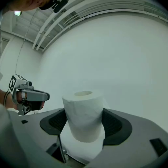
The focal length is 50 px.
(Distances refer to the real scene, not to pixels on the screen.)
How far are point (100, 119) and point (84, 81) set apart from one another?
1.047 ft

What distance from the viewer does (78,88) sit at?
15.73 inches

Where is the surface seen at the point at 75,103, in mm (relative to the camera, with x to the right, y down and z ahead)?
(-11, 27, 65)

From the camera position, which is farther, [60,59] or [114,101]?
[60,59]

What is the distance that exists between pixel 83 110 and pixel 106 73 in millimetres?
308

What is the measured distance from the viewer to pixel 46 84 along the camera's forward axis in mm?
740

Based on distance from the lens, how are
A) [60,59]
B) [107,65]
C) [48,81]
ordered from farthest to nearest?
[48,81]
[60,59]
[107,65]

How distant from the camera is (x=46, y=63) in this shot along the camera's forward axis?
95.6 cm

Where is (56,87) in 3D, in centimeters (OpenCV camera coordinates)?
(-33.1, 4.2, 56.1)

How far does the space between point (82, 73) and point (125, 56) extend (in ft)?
1.139

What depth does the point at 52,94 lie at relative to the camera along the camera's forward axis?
60.1 cm

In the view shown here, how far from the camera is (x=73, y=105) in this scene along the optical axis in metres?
0.066

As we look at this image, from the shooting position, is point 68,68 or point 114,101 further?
point 68,68

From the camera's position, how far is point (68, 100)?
2.76 inches

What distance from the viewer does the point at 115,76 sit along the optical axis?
280 mm

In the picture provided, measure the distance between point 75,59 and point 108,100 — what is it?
1.543ft

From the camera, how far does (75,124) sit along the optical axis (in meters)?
0.070

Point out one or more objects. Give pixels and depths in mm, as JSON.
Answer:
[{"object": "roll", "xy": [84, 114], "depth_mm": 66}]
